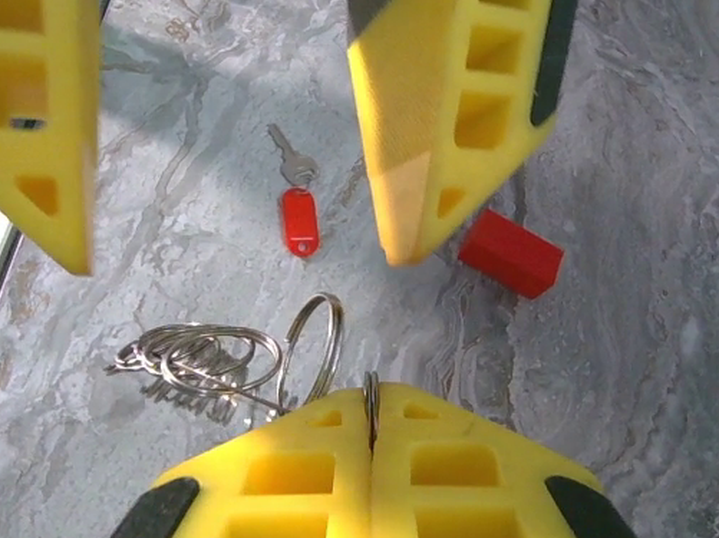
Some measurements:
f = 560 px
Operator: Is the chunky red block at (511, 254) more than 6 cm wide?
Robot: no
Operator: From the camera's view, to reach the red key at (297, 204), which way must the chunky red block at (511, 254) travel horizontally?
Robot: left
